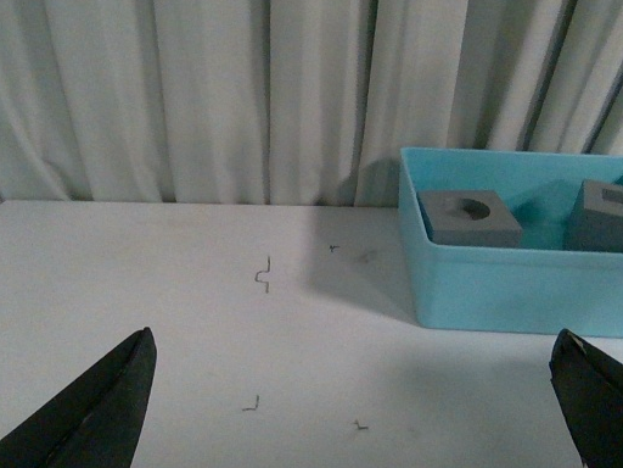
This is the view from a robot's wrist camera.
Give the depth of the point at [388, 53] relative to the camera. In millimeters, please. Roughly is fine. Answer in a sentence. Answer: The point at [388, 53] appears at a camera distance of 557 millimeters.
So how far away from us is the point at [10, 59] in this picture, in millimeters? Roughly is fine. Answer in a sentence. Answer: The camera sees the point at [10, 59] at a depth of 570 millimeters.
Which object, the point at [568, 45] or the point at [432, 312], has more distance to the camera? Answer in a sentence. Answer: Of the pair the point at [568, 45] and the point at [432, 312], the one farther out is the point at [568, 45].
What's the depth to the point at [32, 150], in millimeters? Roughly is fine. Answer in a sentence. Answer: The range from the camera to the point at [32, 150] is 639 millimeters.
I'm wondering how far the point at [617, 345] is from the point at [568, 45]. In millimeters, please. Roughly is fine. Answer in a sentence. Answer: Going straight from the point at [568, 45] to the point at [617, 345] covers 344 millimeters.
Which is closest to the camera between the point at [409, 116] and the point at [617, 345]? Answer in a sentence. Answer: The point at [409, 116] and the point at [617, 345] differ in depth, and the closer of them is the point at [617, 345].
Let me check the distance from the point at [409, 116] to the point at [432, 312]. In millimeters, please. Roughly is fine. Answer in a sentence. Answer: The straight-line distance between the point at [409, 116] and the point at [432, 312] is 259 millimeters.
